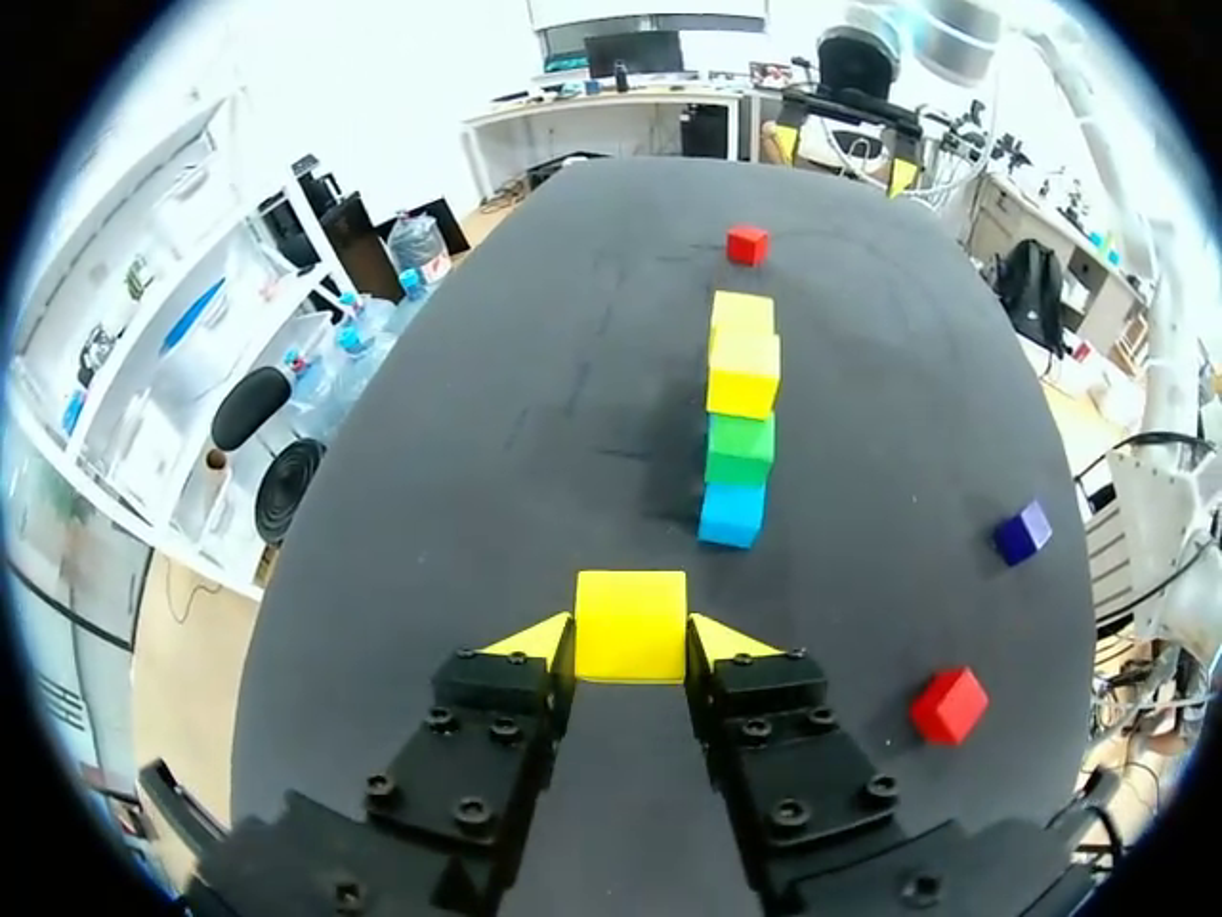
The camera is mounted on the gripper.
Is the width of the blue cube near column 732, row 514 larger than 0.5 in? Reply YES or NO.
YES
From the yellow cube near column 631, row 612, in which camera directions and by how much does the red cube near column 745, row 239 lie? Left/right, up/down, forward/back please. Give it in inches. Count right and up and forward as positive.
(4.4, 10.2, 8.8)
quick one: in the image, would the red cube near column 745, row 239 go down or up to get to the blue cube near column 732, row 514?
down
From the camera's point of view, does the yellow cube near column 631, row 612 need to move closer or farther to get to the blue cube near column 732, row 514?
farther
